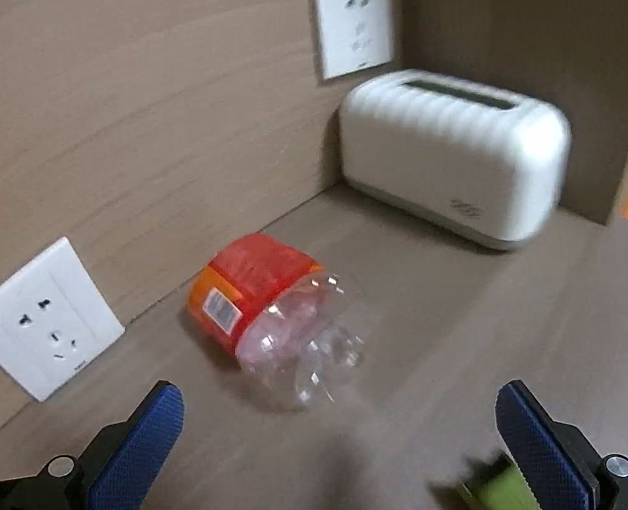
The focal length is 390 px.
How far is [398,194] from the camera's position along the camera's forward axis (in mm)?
295

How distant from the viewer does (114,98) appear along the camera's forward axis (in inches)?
7.25

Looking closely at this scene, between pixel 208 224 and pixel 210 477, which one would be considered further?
pixel 208 224

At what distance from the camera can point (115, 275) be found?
0.757ft

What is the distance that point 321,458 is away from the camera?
16.9 centimetres

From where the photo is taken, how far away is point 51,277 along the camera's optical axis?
0.189 metres

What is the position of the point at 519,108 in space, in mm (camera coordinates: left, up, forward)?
(-143, 107, 232)

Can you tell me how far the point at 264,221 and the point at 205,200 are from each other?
0.061 metres

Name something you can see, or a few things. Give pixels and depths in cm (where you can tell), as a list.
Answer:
- white toaster [453, 160]: 24.2 cm
- crushed clear plastic bottle [287, 323]

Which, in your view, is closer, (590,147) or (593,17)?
(593,17)

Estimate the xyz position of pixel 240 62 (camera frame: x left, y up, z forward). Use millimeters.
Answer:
(50, 128, 230)

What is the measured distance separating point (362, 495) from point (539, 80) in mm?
317

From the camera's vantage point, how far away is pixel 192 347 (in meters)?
0.231

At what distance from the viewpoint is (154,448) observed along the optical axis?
0.087m

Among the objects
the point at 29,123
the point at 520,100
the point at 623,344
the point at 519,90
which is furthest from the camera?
the point at 519,90

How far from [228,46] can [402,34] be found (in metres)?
0.184

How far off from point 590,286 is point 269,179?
255 millimetres

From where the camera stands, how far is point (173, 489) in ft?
0.527
